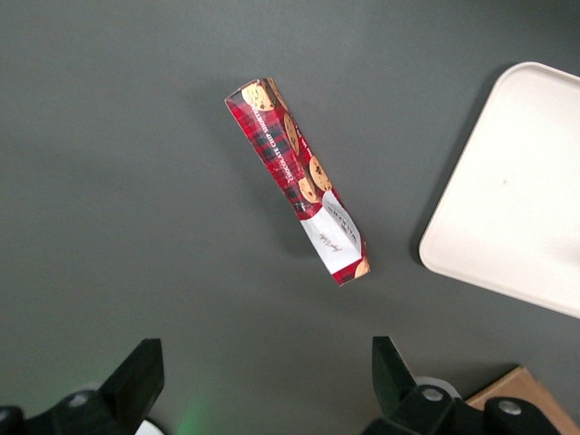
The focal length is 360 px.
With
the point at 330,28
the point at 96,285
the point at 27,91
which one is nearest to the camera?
the point at 330,28

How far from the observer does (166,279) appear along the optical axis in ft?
1.667

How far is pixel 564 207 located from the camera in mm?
446

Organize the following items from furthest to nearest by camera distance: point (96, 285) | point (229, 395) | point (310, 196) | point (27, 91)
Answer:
point (229, 395), point (96, 285), point (27, 91), point (310, 196)

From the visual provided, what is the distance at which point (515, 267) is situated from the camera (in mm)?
474

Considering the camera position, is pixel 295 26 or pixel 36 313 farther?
pixel 36 313

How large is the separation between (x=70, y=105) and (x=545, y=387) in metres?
0.762

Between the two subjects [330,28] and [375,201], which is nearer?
[330,28]

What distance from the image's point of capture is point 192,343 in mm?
539

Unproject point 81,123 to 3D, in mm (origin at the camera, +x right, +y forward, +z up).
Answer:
(-259, 446, 116)

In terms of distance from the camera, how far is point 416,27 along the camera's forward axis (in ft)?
1.298

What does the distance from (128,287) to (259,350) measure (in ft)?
0.696

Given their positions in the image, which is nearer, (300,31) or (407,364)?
(300,31)

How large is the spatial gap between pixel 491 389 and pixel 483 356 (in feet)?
0.176

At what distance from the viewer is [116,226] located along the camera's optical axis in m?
0.486

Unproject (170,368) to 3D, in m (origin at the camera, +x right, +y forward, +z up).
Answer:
(-0.187, 0.556, -0.236)

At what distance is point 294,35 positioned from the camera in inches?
15.92

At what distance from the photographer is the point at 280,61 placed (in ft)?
1.356

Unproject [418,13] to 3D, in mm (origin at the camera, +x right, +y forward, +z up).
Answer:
(140, 391, 221)

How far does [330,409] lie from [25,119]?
593 mm

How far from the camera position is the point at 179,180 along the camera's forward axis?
1.518 feet

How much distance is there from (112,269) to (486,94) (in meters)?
0.532

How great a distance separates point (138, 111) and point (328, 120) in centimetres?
23.1
